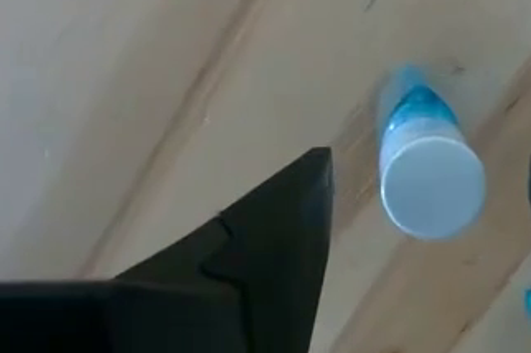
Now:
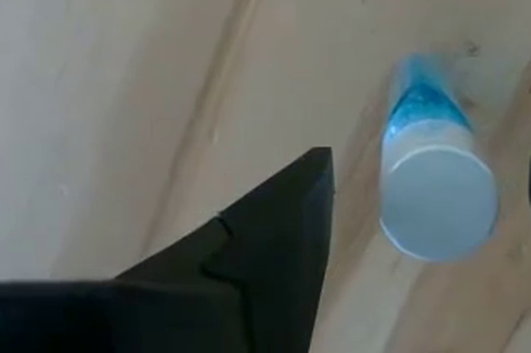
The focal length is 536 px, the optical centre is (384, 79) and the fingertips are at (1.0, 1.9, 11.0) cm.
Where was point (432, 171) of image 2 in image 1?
[431, 159]
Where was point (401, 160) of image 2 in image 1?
[403, 148]
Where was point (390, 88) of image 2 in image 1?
[380, 95]
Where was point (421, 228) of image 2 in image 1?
[417, 208]
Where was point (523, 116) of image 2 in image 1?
[496, 134]
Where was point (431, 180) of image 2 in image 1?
[429, 167]
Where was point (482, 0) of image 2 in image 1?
[474, 26]
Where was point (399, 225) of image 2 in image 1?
[398, 205]
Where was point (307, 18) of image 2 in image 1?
[310, 22]
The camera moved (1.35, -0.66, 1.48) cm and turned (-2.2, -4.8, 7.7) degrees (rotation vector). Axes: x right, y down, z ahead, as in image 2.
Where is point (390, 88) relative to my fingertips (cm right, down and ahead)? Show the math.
Same point in image 1: (380, 95)
Lens distortion: small
Without the rotation = (380, 95) rotated by (2.2, 4.8, -7.7) degrees = (426, 72)
Parallax in x = 426 − 390 = 36 px
Pixels from centre = 426 − 384 = 42 px
Depth = (focal length × move right − pixels from centre × move ahead) ÷ parallax = (536 × 1.35 − 42 × 1.48) ÷ 36 = (723.6 − 62.16) ÷ 36 = 661.44 ÷ 36 = 18.4 cm
Right of the camera = (x − centre x) × depth ÷ focal length = (390 − 384) × 18.4 ÷ 536 = 0.2 cm
Down from the camera = (y − centre y) × depth ÷ focal length = (88 − 79) × 18.4 ÷ 536 = 0.3 cm
From the fingertips = (right, down, depth) − fingertips = (0.2, 0.3, 18.4) − (1.0, 1.9, 11.0) = (-0.8, -1.6, 7.4) cm
Would closing now pinch that exact spot? no
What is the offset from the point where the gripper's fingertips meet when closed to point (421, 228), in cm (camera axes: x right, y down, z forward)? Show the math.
Same point in image 1: (417, 208)
Lens distortion: small
Without the rotation = (417, 208) rotated by (2.2, 4.8, -7.7) degrees = (478, 179)
Parallax in x = 478 − 421 = 57 px
Pixels from centre = 478 − 384 = 94 px
Depth = (focal length × move right − pixels from centre × move ahead) ÷ parallax = (536 × 1.35 − 94 × 1.48) ÷ 57 = (723.6 − 139.12) ÷ 57 = 584.48 ÷ 57 = 10.3 cm
Right of the camera = (x − centre x) × depth ÷ focal length = (421 − 384) × 10.3 ÷ 536 = 0.7 cm
Down from the camera = (y − centre y) × depth ÷ focal length = (228 − 79) × 10.3 ÷ 536 = 2.9 cm
From the fingertips = (right, down, depth) − fingertips = (0.7, 2.9, 10.3) − (1.0, 1.9, 11.0) = (-0.3, 1.0, -0.7) cm
Would closing now pinch that exact spot? yes
